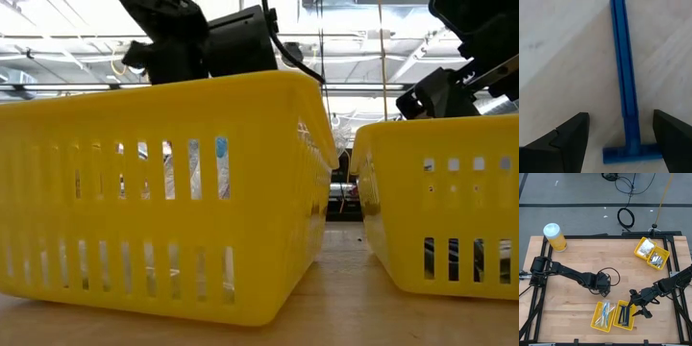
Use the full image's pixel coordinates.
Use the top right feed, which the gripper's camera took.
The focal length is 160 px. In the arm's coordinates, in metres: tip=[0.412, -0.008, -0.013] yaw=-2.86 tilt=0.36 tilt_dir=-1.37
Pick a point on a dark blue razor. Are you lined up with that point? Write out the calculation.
Dark blue razor: at (625, 82)
Going straight down, the gripper lands at: (620, 115)
Gap right in the image: about 0.003 m
Gap up in the image: about 0.023 m
Image right, in the arm's axes = (cos(yaw), sin(yaw)) = (cos(-2.86), sin(-2.86)) = (-0.961, -0.278)
Image up, in the arm's axes = (-sin(yaw), cos(yaw)) = (0.278, -0.961)
Move = gap right * image right + gap up * image up = 0.003 * (-0.961, -0.278) + 0.023 * (0.278, -0.961) = (0.004, -0.023) m
Target = tip + move = (0.412, -0.008) + (0.004, -0.023) = (0.416, -0.031) m
Distance to move = sqrt(0.004^2 + (-0.023)^2) = 0.023 m
Lined up (within 0.02 m)? 0.023 >= 0.02, so no
